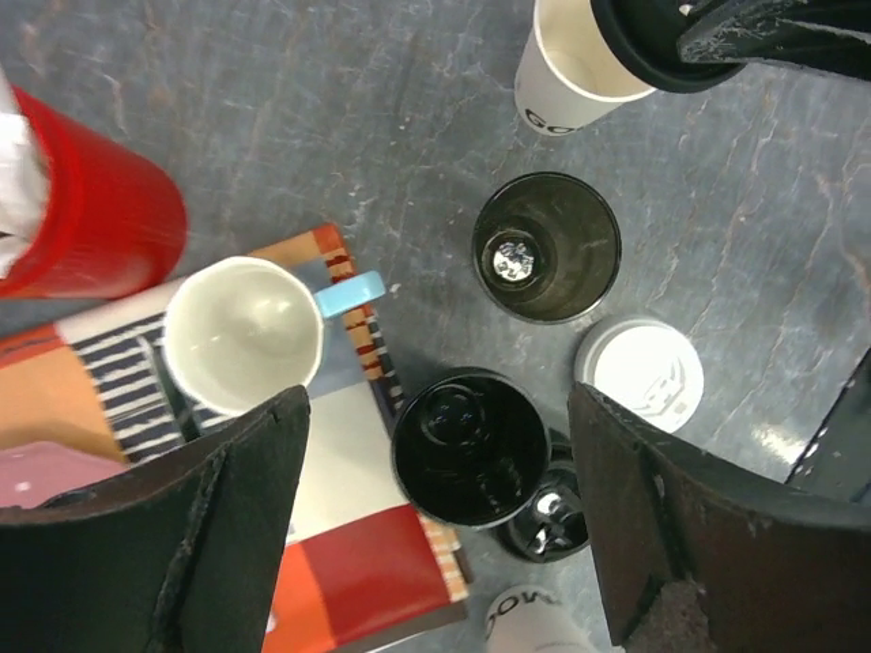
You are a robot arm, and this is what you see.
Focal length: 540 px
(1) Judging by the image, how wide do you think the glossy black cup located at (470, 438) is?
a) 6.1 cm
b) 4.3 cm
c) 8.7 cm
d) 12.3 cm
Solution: c)
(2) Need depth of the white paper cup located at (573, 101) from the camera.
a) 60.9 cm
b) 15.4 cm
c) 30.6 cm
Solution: c)
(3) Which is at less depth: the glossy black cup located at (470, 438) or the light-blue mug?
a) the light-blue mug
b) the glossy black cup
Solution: a)
